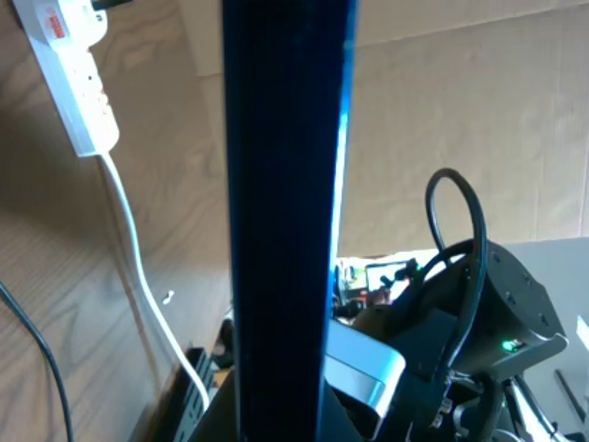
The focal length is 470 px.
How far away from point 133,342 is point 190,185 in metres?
0.305

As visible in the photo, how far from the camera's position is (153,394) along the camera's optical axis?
1.819ft

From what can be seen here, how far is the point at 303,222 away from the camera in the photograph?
5.0 cm

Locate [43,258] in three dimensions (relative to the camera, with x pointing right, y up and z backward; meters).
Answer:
(-0.219, -0.032, -0.395)

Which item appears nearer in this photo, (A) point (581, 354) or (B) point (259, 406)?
(B) point (259, 406)

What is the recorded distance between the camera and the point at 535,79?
78.1cm

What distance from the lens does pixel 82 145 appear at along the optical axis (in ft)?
1.491

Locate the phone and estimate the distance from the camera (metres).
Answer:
(283,186), 0.048 metres

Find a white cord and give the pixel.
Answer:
[140,271]

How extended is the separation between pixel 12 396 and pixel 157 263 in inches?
10.95

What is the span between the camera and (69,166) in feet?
1.460

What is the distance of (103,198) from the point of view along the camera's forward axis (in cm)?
49.8

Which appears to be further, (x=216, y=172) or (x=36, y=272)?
(x=216, y=172)

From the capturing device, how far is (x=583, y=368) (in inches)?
153.85

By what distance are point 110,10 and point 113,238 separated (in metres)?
0.283

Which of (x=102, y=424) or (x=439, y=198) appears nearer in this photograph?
(x=102, y=424)

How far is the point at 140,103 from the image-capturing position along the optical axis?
0.617 m

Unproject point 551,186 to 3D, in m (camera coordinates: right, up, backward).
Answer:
(0.464, 0.062, -0.854)

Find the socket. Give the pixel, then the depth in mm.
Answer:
(76,70), 432 mm

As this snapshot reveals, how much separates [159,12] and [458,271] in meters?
0.659
